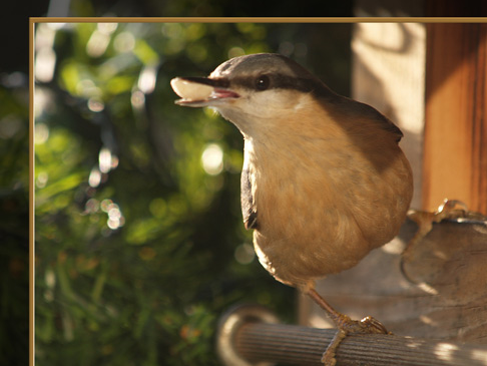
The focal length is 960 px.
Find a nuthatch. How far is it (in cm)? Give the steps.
Position in the image: (310, 171)
Edge pixels: (250, 57), (385, 331)
Size in pixels = sqrt((385 - 250)^2 + (331 - 57)^2) = 305 px
Actual size: about 10.0 cm
Distance = focal length * actual size / size in pixels = 960 * 10.0 / 305 = 31.5 cm
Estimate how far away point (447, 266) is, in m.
0.337
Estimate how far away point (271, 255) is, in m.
0.324
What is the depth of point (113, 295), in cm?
38.8
